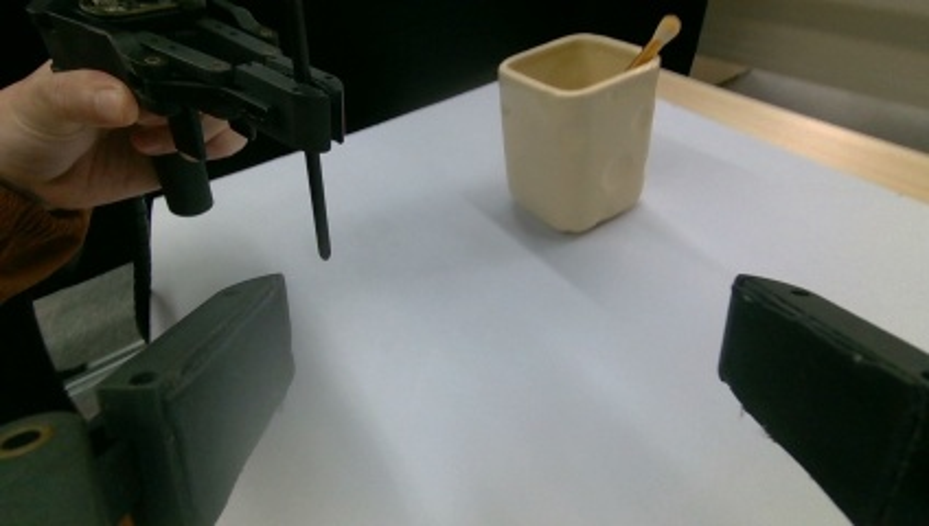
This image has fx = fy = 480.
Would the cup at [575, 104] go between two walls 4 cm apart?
No.
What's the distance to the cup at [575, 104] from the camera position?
27.2 cm.
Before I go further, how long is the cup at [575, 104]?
13.9 cm.
